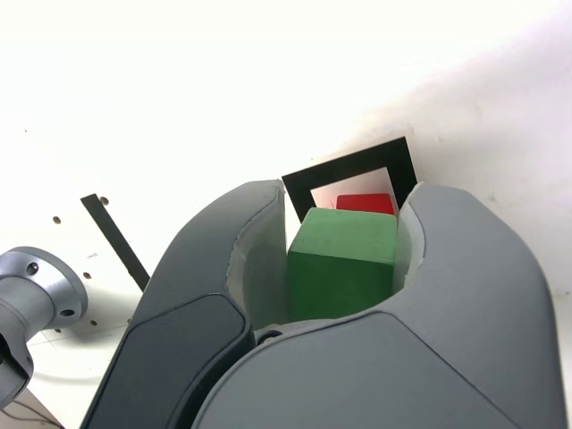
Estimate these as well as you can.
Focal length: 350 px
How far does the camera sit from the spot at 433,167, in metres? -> about 0.256 metres
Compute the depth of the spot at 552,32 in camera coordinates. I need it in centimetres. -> about 20.8 centimetres
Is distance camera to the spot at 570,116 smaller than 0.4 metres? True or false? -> true
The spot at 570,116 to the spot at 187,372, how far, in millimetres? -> about 278 millimetres
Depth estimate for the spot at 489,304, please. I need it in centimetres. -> about 6.3 centimetres
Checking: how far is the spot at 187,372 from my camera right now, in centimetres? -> about 6.2 centimetres
